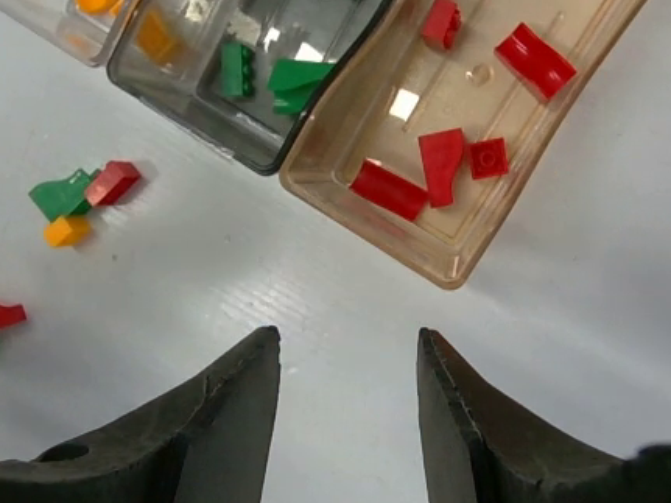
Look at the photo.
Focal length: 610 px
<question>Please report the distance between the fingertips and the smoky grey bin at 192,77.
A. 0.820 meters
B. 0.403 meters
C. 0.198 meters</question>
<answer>C.</answer>
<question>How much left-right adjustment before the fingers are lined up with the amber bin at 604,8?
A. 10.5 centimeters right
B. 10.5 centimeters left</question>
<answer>A.</answer>
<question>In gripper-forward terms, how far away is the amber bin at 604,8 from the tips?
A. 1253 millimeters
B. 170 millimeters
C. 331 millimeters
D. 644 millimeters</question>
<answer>B.</answer>
